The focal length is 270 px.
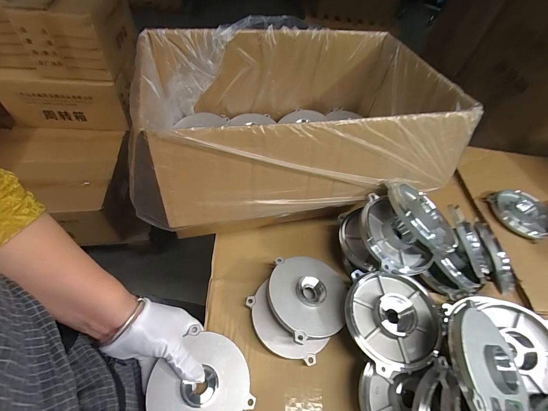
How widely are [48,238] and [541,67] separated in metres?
1.576

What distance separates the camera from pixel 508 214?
541 mm

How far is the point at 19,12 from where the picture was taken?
775mm

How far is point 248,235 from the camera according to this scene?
1.480ft

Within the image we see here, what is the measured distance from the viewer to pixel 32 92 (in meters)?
0.966

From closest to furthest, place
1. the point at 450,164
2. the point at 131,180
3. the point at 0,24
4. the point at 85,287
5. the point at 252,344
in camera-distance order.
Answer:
the point at 85,287 → the point at 131,180 → the point at 252,344 → the point at 450,164 → the point at 0,24

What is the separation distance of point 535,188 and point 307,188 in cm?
62.6

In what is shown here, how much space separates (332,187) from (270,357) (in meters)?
0.242

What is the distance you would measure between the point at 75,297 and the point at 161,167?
157 millimetres

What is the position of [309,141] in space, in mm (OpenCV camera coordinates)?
(43, -77, 320)

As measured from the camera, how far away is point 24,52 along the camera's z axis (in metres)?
0.870

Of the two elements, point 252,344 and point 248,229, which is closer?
point 252,344

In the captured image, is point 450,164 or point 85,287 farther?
point 450,164

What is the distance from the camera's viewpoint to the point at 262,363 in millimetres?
351

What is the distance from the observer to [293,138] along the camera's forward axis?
0.311 m

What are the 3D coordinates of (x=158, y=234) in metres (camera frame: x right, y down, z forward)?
(-0.488, 0.123, 1.128)

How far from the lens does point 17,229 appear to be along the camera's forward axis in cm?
25.4

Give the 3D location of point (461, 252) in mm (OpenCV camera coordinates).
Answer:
(290, 73, 415)

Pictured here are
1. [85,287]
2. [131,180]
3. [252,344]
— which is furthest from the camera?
[252,344]

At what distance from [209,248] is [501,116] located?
1294 mm

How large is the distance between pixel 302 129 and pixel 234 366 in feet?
0.976

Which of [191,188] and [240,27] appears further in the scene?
[240,27]

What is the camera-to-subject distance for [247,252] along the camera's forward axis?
43.4 centimetres
